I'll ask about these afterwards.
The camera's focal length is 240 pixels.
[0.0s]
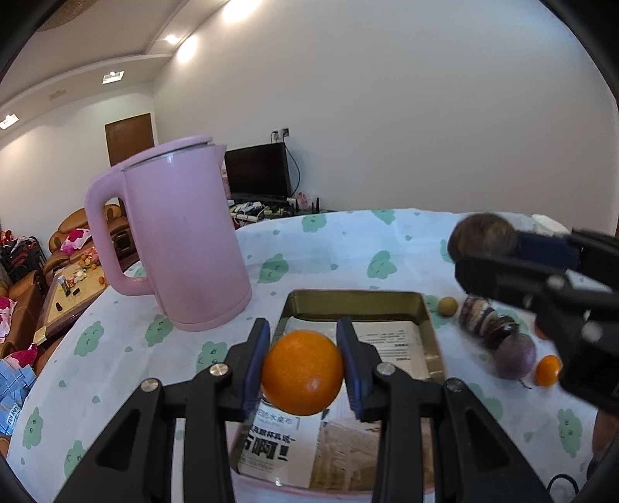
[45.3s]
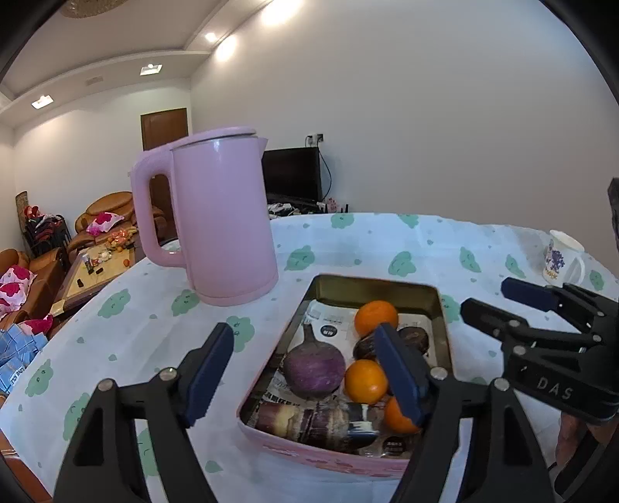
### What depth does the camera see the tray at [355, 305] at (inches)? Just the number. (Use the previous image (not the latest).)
10.3

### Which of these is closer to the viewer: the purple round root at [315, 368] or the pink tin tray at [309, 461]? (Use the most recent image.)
pink tin tray

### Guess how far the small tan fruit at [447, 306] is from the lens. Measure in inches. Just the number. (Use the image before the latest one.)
9.9

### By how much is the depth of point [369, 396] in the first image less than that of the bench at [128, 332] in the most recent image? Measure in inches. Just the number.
6.8

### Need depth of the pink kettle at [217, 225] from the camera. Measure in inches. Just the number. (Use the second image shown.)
10.7

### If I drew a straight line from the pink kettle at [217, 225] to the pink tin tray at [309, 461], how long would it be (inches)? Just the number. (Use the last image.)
10.2

